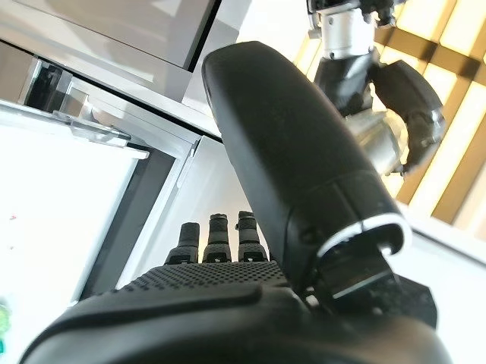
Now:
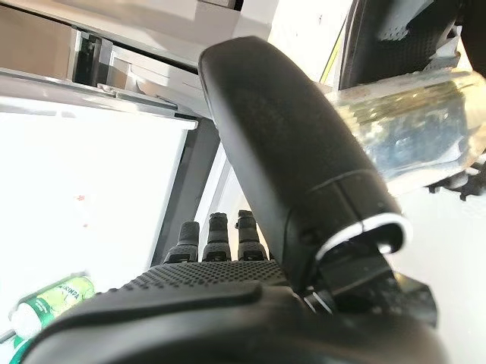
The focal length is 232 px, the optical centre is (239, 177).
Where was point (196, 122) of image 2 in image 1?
[147, 152]
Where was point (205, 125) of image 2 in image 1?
[156, 155]
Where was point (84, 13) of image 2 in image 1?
[49, 47]
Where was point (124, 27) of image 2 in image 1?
[87, 66]
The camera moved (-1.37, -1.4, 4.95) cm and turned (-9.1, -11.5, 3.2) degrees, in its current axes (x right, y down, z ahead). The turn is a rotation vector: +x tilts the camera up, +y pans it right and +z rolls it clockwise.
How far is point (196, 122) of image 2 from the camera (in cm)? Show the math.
In image 1: (147, 152)
Lens distortion: small
Corrected for the turn = (147, 152) rotated by (9.1, 11.5, -3.2) degrees = (194, 120)
Disparity in x = 194 - 196 = -2 px, too small to triangulate
Depth by eye ≈ 36.6 cm
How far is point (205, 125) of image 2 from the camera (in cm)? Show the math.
In image 1: (156, 155)
Lens distortion: small
Corrected for the turn = (156, 155) rotated by (9.1, 11.5, -3.2) degrees = (202, 122)
Disparity in x = 202 - 205 = -3 px, too small to triangulate
Depth by eye ≈ 38.0 cm
